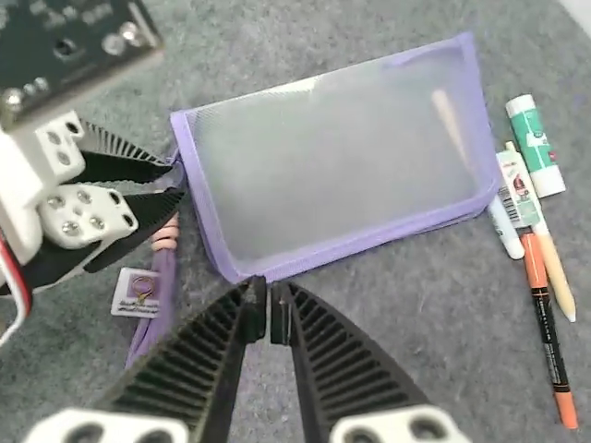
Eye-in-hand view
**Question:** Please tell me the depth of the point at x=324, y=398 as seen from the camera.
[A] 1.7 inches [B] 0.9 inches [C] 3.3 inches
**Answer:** C

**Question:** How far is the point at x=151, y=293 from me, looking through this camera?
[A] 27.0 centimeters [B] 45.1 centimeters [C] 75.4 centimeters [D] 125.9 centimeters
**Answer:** A

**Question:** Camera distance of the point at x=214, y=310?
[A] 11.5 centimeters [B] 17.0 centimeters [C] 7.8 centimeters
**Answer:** A

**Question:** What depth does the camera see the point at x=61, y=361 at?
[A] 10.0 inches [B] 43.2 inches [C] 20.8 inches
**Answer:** A

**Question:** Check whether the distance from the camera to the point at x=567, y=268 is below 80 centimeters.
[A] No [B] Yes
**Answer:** B

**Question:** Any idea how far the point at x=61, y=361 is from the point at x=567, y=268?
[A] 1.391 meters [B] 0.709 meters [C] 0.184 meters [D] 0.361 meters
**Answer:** D

